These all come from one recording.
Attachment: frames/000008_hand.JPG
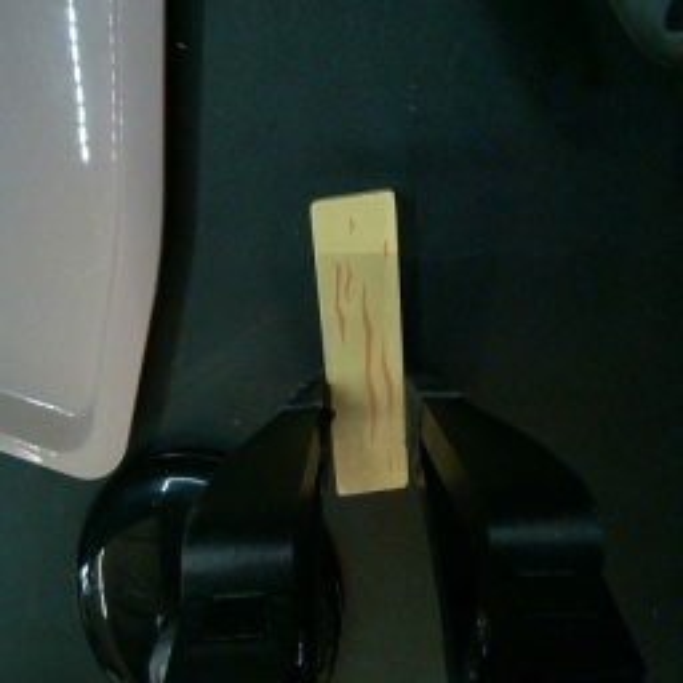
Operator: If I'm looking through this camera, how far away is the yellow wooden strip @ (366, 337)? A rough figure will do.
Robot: 124 mm, roughly.
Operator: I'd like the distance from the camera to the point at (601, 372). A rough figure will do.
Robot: Roughly 125 mm from the viewpoint.
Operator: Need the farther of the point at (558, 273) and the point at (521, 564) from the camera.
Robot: The point at (558, 273) is the farther one.
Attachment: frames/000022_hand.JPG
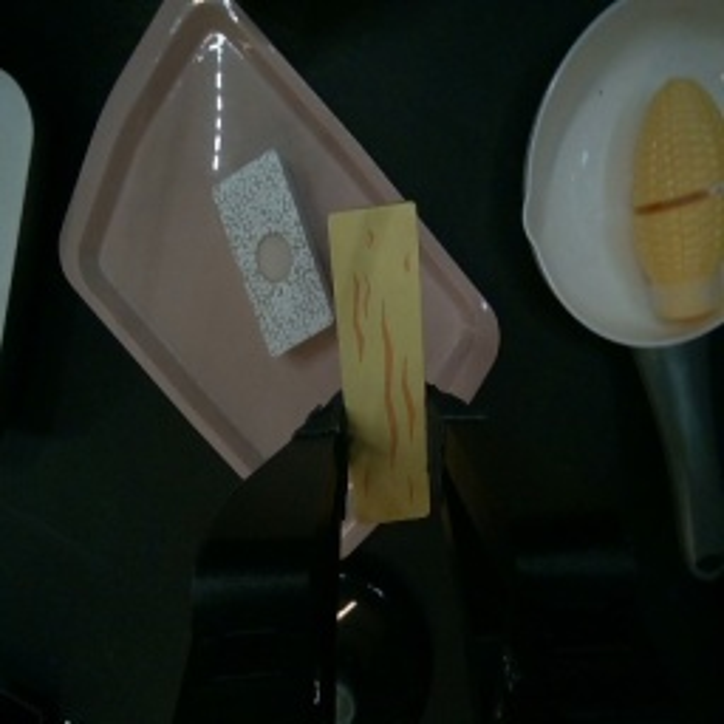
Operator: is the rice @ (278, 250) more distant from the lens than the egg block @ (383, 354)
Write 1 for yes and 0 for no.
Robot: 1
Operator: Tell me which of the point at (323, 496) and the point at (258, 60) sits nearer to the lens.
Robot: It's the point at (323, 496).
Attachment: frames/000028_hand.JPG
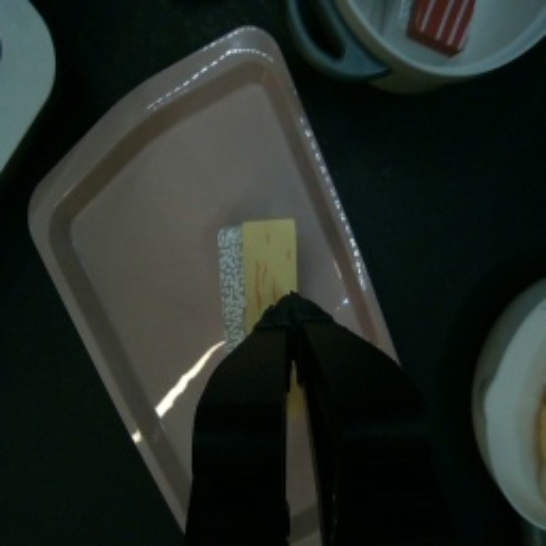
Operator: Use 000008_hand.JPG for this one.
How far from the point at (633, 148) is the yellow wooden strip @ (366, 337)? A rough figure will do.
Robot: They're about 80 mm apart.
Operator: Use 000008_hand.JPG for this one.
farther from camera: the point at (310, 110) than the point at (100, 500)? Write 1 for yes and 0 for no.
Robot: 0
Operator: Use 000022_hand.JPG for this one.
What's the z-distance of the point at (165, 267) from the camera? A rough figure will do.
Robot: 247 mm from the camera.
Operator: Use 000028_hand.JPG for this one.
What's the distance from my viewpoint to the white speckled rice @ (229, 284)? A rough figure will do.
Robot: Looks like 167 mm.
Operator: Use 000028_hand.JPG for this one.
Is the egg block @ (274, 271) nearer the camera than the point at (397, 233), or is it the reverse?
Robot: The egg block @ (274, 271) is the nearer one.
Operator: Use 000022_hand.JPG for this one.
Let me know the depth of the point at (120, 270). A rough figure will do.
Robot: I'd estimate 250 mm.
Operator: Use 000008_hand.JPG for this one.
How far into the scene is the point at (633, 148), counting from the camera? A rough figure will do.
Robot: Looks like 109 mm.
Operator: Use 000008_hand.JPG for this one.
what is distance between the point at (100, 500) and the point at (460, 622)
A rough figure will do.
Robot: Approximately 133 mm.
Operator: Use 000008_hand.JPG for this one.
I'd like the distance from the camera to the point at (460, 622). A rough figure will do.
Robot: The camera is 101 mm from the point at (460, 622).
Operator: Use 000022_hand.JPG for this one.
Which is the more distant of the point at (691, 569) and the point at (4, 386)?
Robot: I'd go with the point at (4, 386).
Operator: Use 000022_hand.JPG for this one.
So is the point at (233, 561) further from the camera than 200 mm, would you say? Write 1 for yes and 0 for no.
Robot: 0
